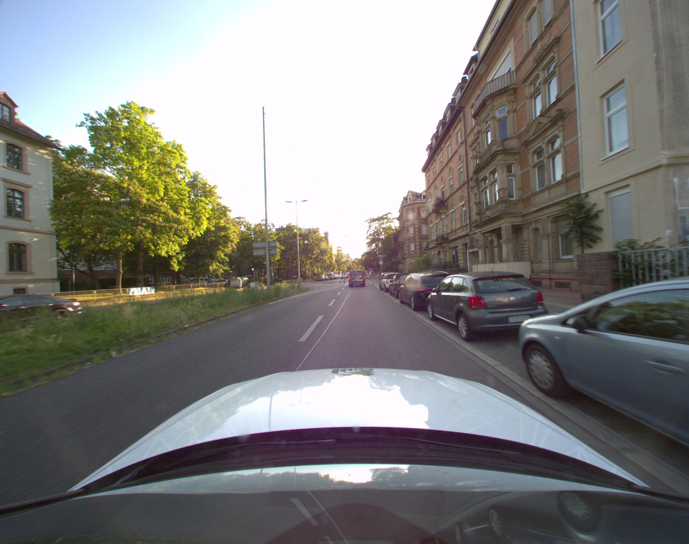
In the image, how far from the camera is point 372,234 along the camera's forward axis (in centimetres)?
7597

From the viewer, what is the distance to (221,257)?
35343mm

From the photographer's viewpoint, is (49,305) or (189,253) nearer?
(49,305)

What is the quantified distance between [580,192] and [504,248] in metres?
4.79

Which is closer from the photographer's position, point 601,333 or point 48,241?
point 601,333

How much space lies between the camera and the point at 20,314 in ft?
18.7

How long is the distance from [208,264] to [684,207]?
38.9 meters

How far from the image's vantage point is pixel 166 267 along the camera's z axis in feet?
110

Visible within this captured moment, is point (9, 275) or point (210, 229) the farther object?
point (210, 229)

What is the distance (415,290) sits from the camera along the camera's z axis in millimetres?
9774

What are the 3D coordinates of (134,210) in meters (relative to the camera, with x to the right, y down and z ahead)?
(-18.10, -4.98, 21.76)

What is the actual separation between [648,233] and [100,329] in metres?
16.1

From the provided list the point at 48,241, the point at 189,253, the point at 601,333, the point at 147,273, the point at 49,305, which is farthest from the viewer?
the point at 147,273

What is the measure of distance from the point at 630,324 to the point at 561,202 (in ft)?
41.5

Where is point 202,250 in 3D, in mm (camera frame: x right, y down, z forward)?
(-19218, -2627, 33721)

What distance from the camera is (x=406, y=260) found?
5773 cm

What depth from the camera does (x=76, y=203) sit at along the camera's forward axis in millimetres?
19606

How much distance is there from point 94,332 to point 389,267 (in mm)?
65805

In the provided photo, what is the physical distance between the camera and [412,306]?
33.3 feet

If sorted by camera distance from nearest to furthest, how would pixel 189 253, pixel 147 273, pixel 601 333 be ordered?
pixel 601 333
pixel 189 253
pixel 147 273

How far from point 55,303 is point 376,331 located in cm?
841

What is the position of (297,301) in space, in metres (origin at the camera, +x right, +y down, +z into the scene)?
(-3.04, 1.81, 15.00)

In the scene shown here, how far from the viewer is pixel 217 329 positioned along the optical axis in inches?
299
